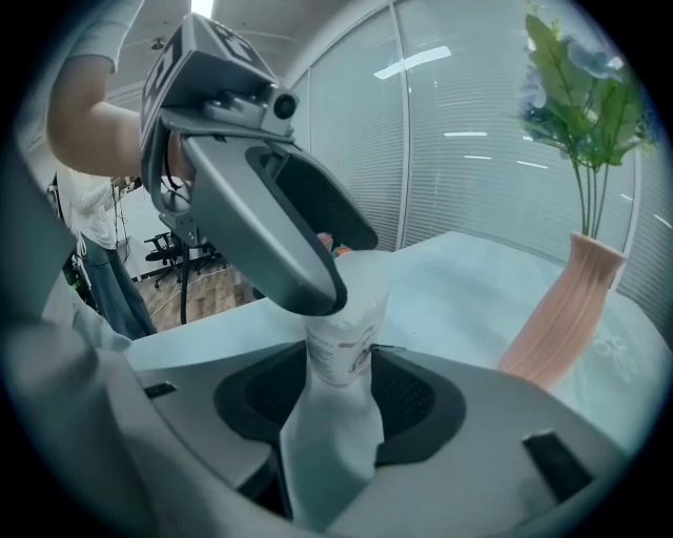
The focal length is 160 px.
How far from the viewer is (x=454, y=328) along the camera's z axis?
151 millimetres

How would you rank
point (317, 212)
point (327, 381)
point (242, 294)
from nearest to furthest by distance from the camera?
1. point (327, 381)
2. point (317, 212)
3. point (242, 294)

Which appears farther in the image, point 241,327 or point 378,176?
point 378,176

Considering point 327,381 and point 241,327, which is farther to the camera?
point 241,327

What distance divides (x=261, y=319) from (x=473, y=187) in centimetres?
86.9

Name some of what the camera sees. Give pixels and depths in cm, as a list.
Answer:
- cotton swab container (342, 337): 6.8 cm

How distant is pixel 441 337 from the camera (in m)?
0.142

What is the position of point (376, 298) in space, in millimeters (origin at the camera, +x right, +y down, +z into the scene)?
(19, 16, 74)

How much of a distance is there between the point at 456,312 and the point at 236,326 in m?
0.272

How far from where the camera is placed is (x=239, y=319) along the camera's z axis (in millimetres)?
167

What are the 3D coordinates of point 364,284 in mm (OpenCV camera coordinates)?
(14, 9, 82)

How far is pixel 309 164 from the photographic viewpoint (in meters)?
0.118

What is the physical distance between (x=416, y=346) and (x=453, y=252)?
0.355 metres

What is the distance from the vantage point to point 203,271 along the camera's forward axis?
232.9cm

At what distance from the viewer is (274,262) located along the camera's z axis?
0.197 feet

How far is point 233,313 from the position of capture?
177 mm

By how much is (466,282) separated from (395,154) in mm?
861

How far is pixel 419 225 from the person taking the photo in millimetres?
795
